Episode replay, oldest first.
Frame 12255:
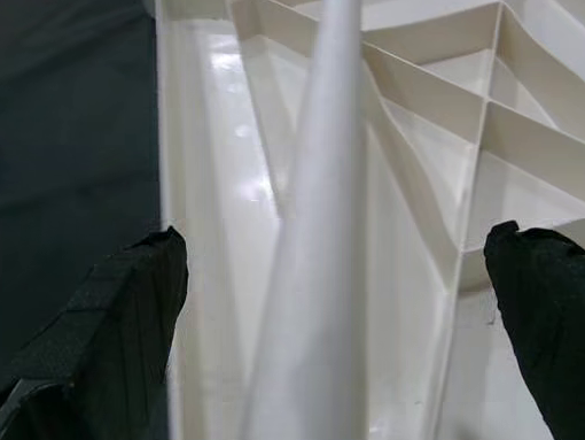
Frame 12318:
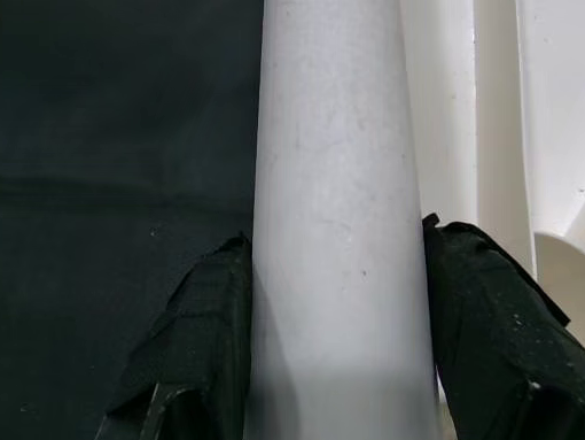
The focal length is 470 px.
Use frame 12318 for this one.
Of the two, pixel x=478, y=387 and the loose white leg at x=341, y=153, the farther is the loose white leg at x=341, y=153.
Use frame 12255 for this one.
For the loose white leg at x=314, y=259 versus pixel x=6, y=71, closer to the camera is the loose white leg at x=314, y=259.
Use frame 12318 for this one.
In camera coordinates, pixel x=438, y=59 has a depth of 16 centimetres.
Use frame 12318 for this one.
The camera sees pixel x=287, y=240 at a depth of 9 centimetres.
